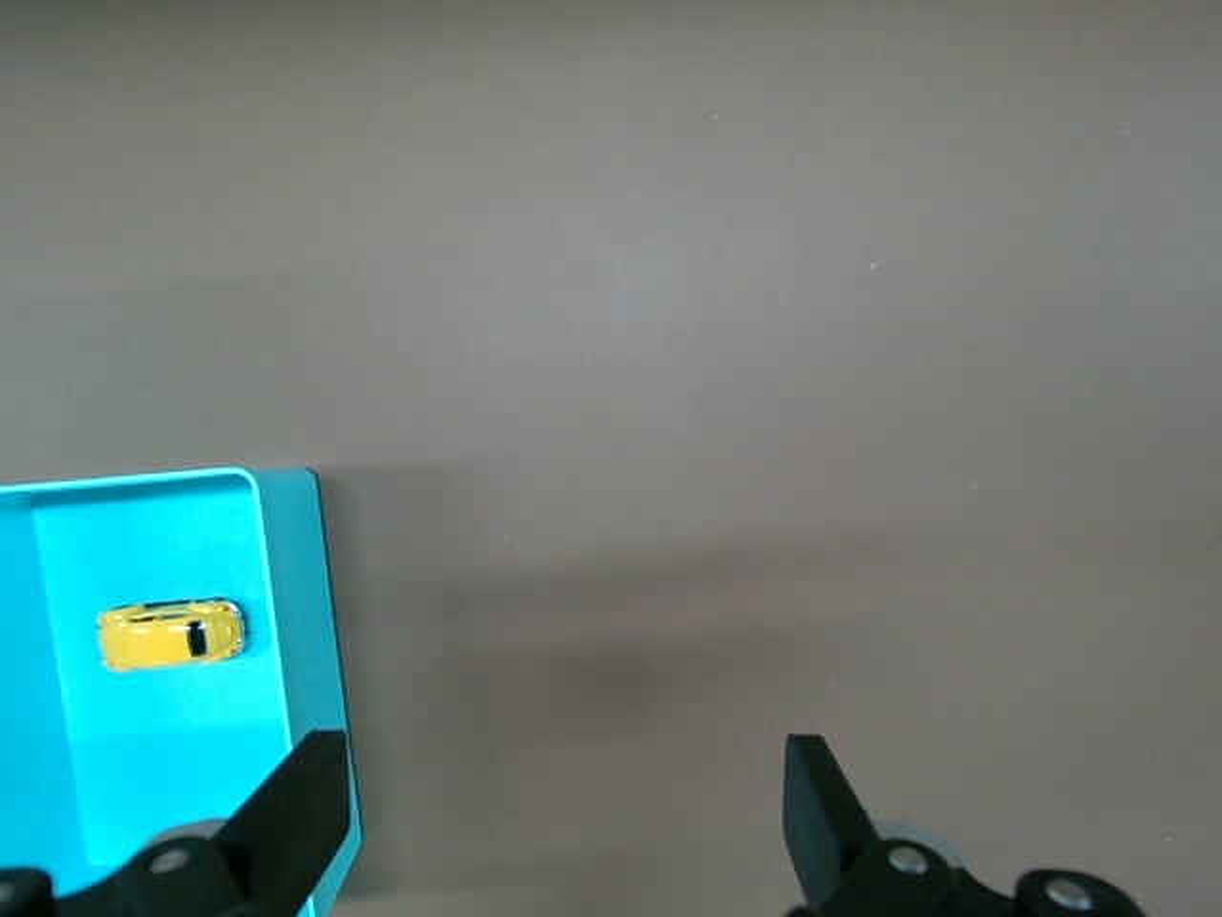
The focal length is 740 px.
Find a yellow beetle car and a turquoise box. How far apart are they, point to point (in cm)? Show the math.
Yellow beetle car: at (149, 635), depth ≈ 53.4 cm
Turquoise box: at (117, 759), depth ≈ 57.8 cm
Difference in the image plane ≈ 12.1 cm
Depth difference = 57.8 − 53.4 = 4.4 cm
Distance = √(difference in the image plane² + depth difference²) = √(12.1² + 4.4²) = 12.9 cm
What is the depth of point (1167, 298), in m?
0.517
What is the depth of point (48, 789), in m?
0.557
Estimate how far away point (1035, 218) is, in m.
0.515
